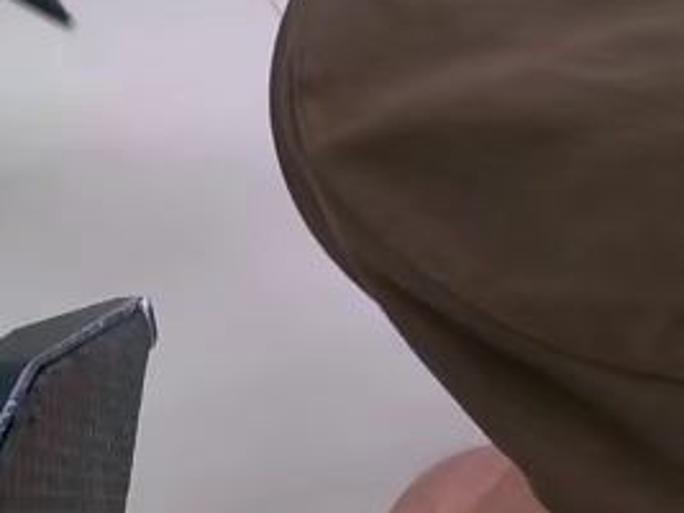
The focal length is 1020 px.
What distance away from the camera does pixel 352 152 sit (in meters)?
0.208

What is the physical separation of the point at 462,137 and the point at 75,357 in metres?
0.128

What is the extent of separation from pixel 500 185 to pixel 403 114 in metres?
0.026

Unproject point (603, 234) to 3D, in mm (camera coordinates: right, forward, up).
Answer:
(47, 181, 4)

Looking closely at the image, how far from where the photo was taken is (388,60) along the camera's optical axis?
0.219 metres

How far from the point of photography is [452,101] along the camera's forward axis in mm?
201

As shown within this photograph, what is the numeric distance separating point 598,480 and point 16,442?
0.427ft

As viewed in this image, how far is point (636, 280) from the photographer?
0.175 m

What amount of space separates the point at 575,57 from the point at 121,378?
5.31 inches

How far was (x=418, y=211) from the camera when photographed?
19.9 centimetres

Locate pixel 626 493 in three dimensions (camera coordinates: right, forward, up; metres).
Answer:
(0.050, 0.176, -0.042)

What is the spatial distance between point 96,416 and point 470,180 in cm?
12.2

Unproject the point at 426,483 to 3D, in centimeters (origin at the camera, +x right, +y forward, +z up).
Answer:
(3.4, 40.5, -9.1)

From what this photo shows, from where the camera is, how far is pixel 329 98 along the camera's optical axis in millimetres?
218

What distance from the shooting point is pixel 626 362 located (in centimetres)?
17.3

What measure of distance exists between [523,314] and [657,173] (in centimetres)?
3.4

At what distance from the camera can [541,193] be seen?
7.43 inches

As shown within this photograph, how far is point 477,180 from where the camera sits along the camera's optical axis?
0.196 metres
